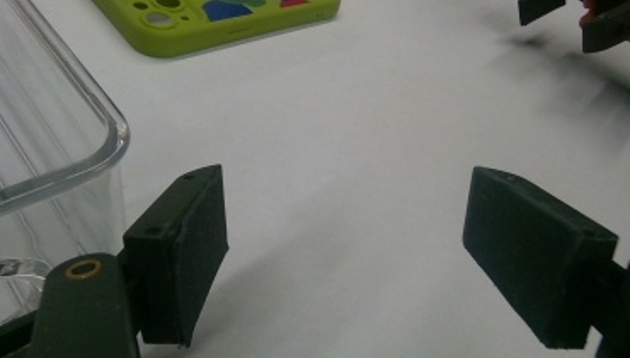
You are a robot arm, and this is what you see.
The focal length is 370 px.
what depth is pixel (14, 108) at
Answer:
145 mm
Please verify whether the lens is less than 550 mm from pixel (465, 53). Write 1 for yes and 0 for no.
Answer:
1
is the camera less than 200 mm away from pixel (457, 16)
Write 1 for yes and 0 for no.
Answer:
0
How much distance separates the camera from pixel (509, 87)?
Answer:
288 mm
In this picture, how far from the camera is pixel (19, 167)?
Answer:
131 mm
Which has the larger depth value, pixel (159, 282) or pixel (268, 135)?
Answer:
pixel (268, 135)
